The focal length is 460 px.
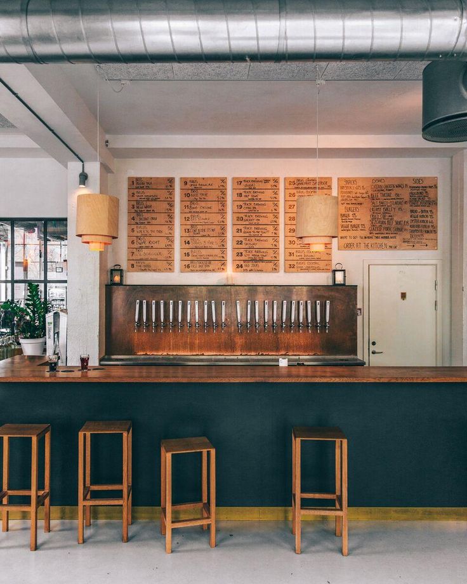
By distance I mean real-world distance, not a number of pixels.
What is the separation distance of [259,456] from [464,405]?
146cm

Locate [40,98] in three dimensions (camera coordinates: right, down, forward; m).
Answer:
(-1.38, -1.39, 3.31)

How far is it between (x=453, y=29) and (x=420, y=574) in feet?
9.20

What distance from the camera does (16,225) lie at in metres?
5.69

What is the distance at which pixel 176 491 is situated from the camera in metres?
3.20

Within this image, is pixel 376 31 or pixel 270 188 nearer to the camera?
pixel 376 31

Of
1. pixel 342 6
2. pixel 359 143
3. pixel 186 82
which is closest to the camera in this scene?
pixel 342 6

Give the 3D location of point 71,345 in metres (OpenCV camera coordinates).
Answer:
(-1.73, 0.57, 4.93)

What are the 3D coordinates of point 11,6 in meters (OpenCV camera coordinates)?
(-0.99, -1.27, 2.06)

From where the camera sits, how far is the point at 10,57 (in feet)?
7.02

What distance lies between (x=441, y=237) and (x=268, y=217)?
2046 mm

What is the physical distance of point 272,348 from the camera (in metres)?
5.19

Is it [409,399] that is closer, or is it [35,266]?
[409,399]

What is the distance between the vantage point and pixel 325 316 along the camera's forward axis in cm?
523

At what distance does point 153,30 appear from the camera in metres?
2.06

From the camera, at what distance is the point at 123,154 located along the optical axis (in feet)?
17.2

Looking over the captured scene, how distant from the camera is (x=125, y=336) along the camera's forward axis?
522 centimetres

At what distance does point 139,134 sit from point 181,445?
345 centimetres

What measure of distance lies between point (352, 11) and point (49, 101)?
227cm

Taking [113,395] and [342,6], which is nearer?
[342,6]

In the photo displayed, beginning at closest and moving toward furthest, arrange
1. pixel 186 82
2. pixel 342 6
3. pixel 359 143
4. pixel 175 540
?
1. pixel 342 6
2. pixel 175 540
3. pixel 186 82
4. pixel 359 143

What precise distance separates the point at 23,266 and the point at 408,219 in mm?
4695

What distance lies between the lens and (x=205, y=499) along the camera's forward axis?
303 centimetres
